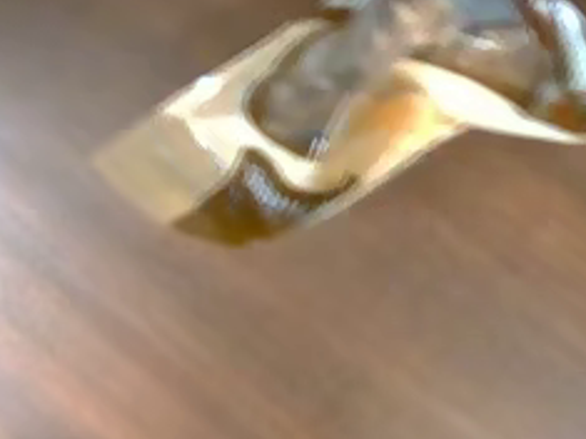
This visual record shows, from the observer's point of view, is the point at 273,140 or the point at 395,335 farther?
the point at 395,335

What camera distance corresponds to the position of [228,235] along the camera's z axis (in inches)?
13.45

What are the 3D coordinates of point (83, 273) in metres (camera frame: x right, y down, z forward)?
(-0.102, 0.026, 0.419)

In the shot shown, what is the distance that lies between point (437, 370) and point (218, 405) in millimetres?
112

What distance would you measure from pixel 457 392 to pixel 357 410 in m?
0.050

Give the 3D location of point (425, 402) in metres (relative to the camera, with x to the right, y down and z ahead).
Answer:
(0.066, 0.091, 0.401)

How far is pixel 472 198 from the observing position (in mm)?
382

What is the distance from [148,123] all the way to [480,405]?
0.208 m

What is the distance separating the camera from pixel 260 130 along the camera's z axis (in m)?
0.346

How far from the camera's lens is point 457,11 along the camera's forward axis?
0.324 meters

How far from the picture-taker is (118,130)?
1.328ft

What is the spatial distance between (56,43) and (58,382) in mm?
170

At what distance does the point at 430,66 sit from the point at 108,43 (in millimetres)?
163

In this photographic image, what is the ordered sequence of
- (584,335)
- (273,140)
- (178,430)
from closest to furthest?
(273,140) < (584,335) < (178,430)

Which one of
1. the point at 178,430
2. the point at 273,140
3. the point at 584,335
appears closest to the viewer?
the point at 273,140

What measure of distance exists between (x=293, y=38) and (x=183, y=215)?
0.093 m

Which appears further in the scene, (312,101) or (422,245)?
(422,245)

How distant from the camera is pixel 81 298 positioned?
1.382 ft

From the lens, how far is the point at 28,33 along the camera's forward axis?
405 mm

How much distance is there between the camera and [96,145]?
0.408 meters

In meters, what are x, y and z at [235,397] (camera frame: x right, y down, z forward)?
(-0.027, 0.089, 0.416)

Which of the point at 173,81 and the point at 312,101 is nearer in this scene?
the point at 312,101

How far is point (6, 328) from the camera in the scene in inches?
16.94
